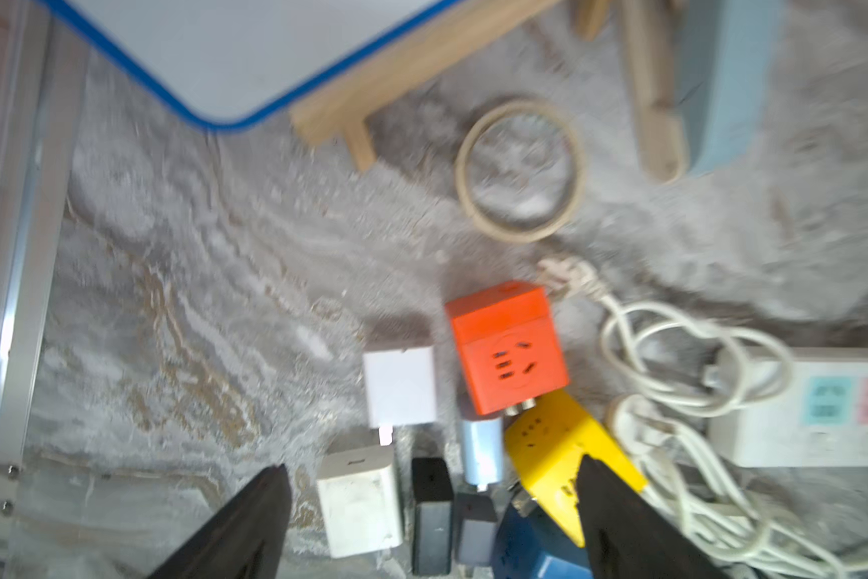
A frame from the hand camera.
If every pixel's y is replaced by the image height minus y, which side of the long white socket strip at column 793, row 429 does the plug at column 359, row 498 land on, right or left?
Answer: left
In photo terms, if a rope tied to the long white socket strip is pulled leftwards, does the long white socket strip move away from the centre or toward the centre?
Answer: toward the centre
Which arrow key, right or left, moves a cursor on this image from the plug toward the orange cube socket?
Answer: right
Reading the image from its top edge downward, does the plug come before the orange cube socket?
Answer: no
